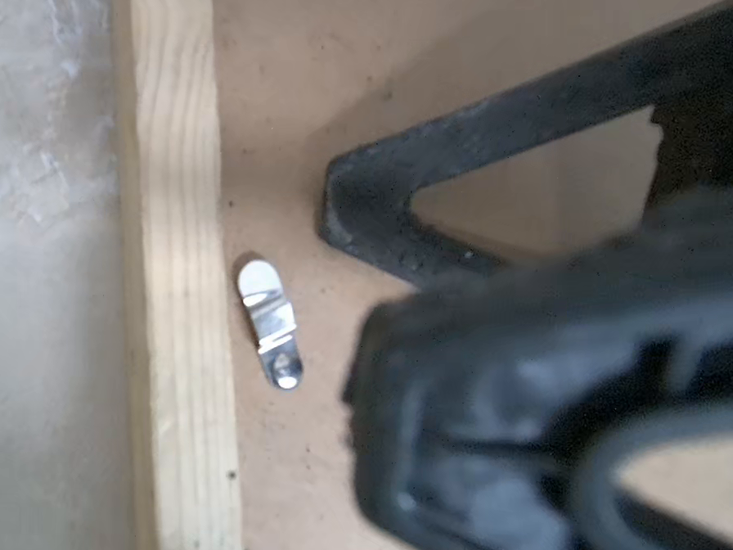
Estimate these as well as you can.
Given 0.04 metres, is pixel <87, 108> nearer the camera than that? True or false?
false
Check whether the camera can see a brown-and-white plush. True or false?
false
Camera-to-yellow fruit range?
not in frame
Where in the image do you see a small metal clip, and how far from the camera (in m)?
<270, 324>, 0.107 metres
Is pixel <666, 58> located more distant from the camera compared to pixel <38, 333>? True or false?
true
